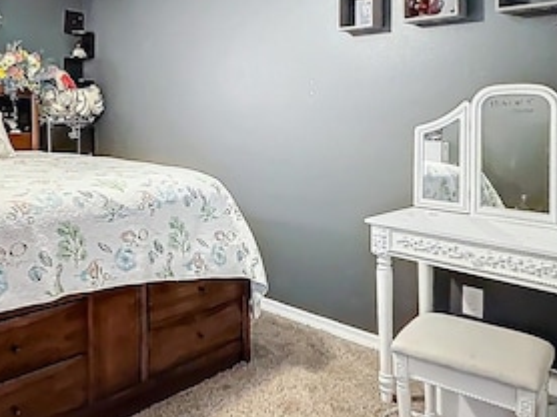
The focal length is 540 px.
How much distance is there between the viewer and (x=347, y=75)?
3.15 m

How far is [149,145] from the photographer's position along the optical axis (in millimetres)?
4326

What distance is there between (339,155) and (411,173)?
0.42 metres

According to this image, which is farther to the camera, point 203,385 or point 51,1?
point 51,1

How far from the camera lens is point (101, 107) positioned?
451 cm

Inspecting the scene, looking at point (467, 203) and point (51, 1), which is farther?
point (51, 1)

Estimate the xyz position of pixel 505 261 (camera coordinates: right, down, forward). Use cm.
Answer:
(78, 16, 231)

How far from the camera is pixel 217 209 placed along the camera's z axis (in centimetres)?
262

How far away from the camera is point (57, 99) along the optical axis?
13.6ft

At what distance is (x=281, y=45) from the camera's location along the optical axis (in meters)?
3.38

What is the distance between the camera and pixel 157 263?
2336 millimetres

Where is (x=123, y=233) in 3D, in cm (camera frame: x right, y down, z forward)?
(-65, 10, 219)

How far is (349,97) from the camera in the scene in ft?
10.4

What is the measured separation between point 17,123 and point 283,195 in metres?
2.24

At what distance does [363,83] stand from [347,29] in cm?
31

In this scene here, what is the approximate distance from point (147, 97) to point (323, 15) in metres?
1.73

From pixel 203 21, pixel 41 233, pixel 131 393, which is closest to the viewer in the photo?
pixel 41 233

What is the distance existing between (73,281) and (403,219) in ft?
4.82

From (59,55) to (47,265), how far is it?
3.19 m

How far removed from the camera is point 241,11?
353cm

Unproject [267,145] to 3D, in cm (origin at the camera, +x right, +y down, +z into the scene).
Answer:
(-9, -42, 358)

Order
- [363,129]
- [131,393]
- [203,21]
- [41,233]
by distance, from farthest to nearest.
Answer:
[203,21] → [363,129] → [131,393] → [41,233]

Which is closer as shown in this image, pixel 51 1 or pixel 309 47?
pixel 309 47
